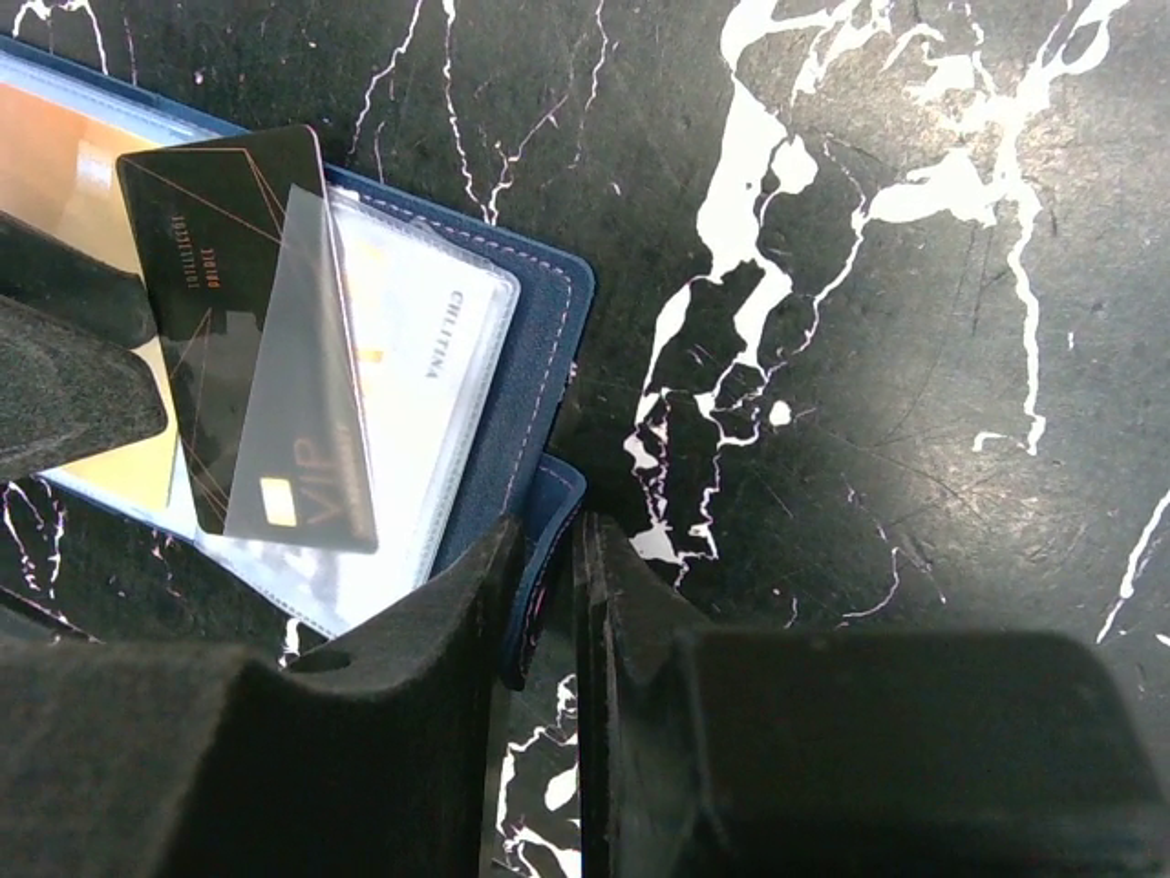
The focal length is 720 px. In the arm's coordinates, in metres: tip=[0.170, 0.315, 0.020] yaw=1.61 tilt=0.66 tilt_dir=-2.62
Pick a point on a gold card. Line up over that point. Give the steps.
Gold card: pixel (59, 182)
Where the gripper would land: (547, 526)
Offset right in the image ≈ -0.111 m
Offset up in the image ≈ 0.067 m
Image right, in the arm's axes = (cos(yaw), sin(yaw)) = (cos(1.61), sin(1.61)) = (-0.039, 0.999)
Image up, in the arm's axes = (-sin(yaw), cos(yaw)) = (-0.999, -0.039)
Move = offset right × image right + offset up × image up = -0.111 × (-0.039, 0.999) + 0.067 × (-0.999, -0.039) = (-0.063, -0.114) m
New position = tip + move = (0.170, 0.315) + (-0.063, -0.114) = (0.107, 0.201) m
Length of the move = √((-0.063)² + (-0.114)²) = 0.130 m
Lined up already (within 0.02 m)? 0.130 ≥ 0.02, so no
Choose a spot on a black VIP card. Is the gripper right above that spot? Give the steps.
Black VIP card: pixel (229, 214)
Where the gripper would land: (547, 526)
Offset right in the image ≈ -0.066 m
Offset up in the image ≈ 0.061 m
Image right, in the arm's axes = (cos(yaw), sin(yaw)) = (cos(1.61), sin(1.61)) = (-0.039, 0.999)
Image up, in the arm's axes = (-sin(yaw), cos(yaw)) = (-0.999, -0.039)
Move = offset right × image right + offset up × image up = -0.066 × (-0.039, 0.999) + 0.061 × (-0.999, -0.039) = (-0.058, -0.068) m
New position = tip + move = (0.170, 0.315) + (-0.058, -0.068) = (0.112, 0.247) m
Length of the move = √((-0.058)² + (-0.068)²) = 0.089 m
Lined up (within 0.02 m)? 0.089 ≥ 0.02, so no
